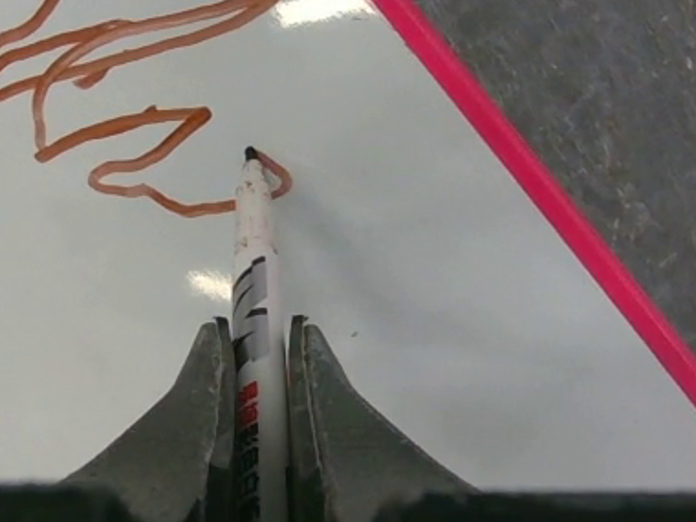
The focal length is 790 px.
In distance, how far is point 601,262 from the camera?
0.173 meters

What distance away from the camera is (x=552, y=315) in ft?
0.587

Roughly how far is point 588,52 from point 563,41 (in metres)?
0.015

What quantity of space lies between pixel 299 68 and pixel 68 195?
0.073m

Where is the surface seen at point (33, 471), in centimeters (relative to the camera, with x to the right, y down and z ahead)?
(-9.9, 6.6, 24.1)

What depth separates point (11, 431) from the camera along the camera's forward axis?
0.238 meters

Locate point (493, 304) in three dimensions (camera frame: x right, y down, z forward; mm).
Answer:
(32, 10, 182)

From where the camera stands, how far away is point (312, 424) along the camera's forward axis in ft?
0.303

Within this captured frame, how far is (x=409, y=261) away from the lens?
0.184 metres

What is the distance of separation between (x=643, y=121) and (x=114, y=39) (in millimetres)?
321

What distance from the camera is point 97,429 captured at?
22.7 centimetres

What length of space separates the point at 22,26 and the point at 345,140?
87 mm

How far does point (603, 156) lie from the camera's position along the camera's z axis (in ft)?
1.378

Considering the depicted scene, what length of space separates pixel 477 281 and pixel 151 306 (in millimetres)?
86

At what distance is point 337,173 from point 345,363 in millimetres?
48

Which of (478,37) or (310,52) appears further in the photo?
(478,37)

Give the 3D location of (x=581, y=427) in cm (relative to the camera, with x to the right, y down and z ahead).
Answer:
(5.3, 3.8, 18.6)

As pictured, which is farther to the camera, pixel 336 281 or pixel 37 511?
pixel 336 281

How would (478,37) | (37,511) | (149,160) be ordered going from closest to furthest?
1. (37,511)
2. (149,160)
3. (478,37)

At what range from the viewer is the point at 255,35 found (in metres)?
0.175

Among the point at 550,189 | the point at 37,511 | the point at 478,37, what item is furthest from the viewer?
the point at 478,37

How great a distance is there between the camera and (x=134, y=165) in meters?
0.195

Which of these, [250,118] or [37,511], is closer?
[37,511]
